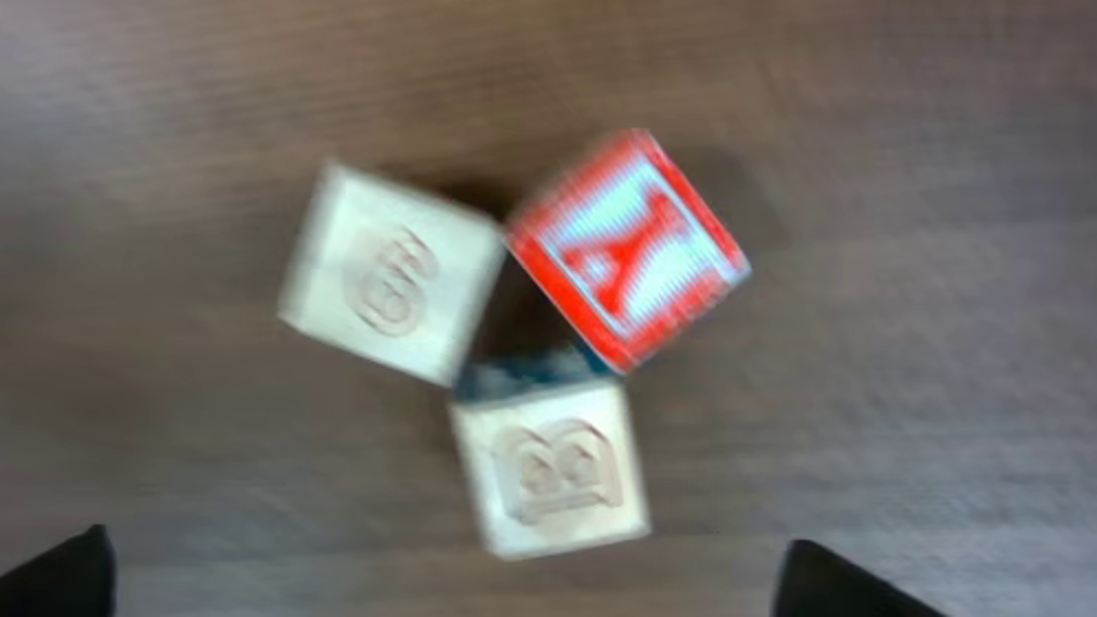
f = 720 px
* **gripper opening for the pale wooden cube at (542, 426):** 3 centimetres.
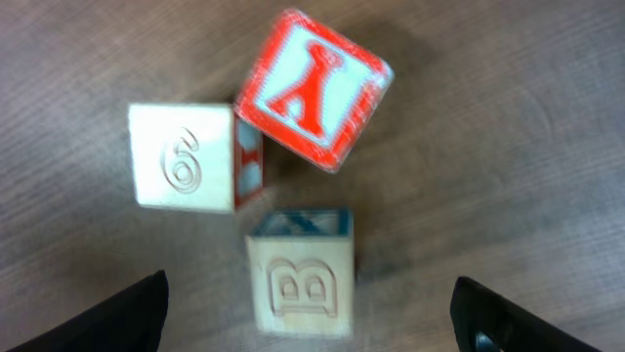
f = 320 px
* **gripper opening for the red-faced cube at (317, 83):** 3 centimetres.
